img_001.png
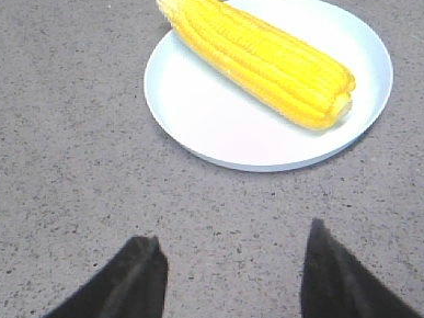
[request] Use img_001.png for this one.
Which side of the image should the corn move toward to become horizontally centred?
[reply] left
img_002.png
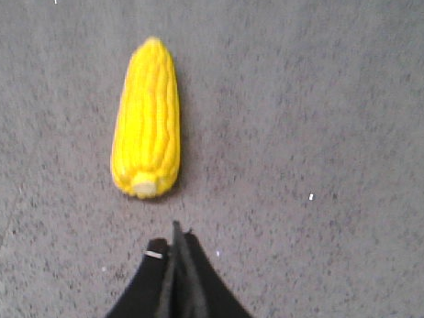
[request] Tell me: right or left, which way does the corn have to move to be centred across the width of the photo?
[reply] right
